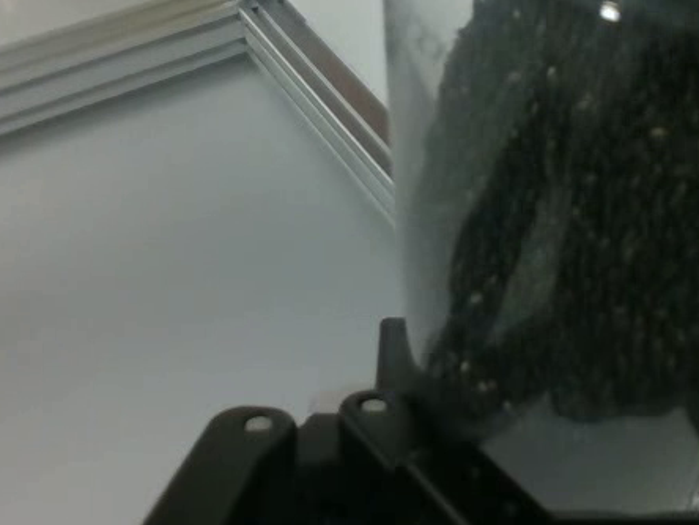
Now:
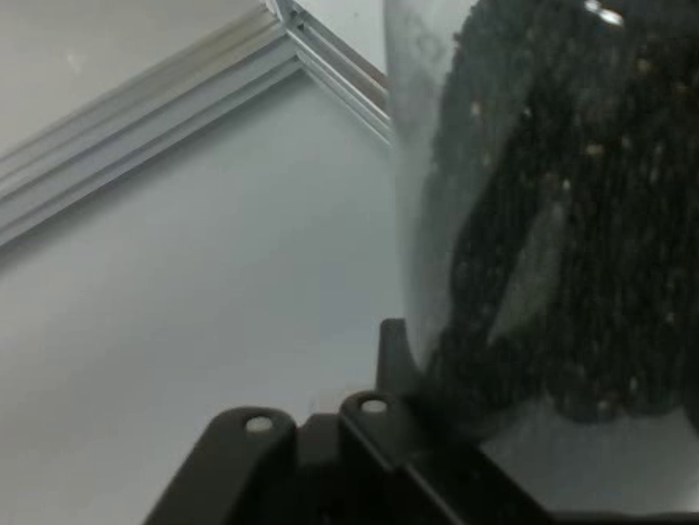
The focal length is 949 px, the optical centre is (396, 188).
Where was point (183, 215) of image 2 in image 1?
[98, 173]
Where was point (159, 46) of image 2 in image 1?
[101, 3]
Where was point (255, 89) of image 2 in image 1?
[196, 62]
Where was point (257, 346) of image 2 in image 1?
[156, 317]
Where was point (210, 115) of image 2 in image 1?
[144, 80]
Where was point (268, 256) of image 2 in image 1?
[182, 229]
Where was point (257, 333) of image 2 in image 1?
[158, 304]
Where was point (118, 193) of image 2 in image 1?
[32, 140]
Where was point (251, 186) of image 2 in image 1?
[175, 158]
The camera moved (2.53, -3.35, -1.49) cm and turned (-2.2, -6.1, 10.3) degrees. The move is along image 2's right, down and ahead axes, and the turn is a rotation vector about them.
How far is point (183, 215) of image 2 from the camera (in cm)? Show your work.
In image 1: (98, 173)
Lens distortion: small
Without the rotation = (98, 173) rotated by (2.2, 6.1, -10.3) degrees = (204, 181)
Disparity in y = 181 - 215 = -34 px
Pixels from centre = 181 - 188 = -7 px
Depth = (focal length · move down - pixels from centre · move ahead) / disparity = (949 · (-3.35) - (-7) · (-1.49)) / (-34) = (-3179.15 - 10.43) / (-34) = -3189.58 / (-34) = 93.8 cm
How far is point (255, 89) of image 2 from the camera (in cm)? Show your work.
In image 1: (196, 62)
Lens distortion: small
Without the rotation = (196, 62) rotated by (2.2, 6.1, -10.3) degrees = (276, 56)
Disparity in y = 56 - 89 = -33 px
Pixels from centre = 56 - 188 = -132 px
Depth = (focal length · move down - pixels from centre · move ahead) / disparity = (949 · (-3.35) - (-132) · (-1.49)) / (-33) = (-3179.15 - 196.68) / (-33) = -3375.83 / (-33) = 102.3 cm
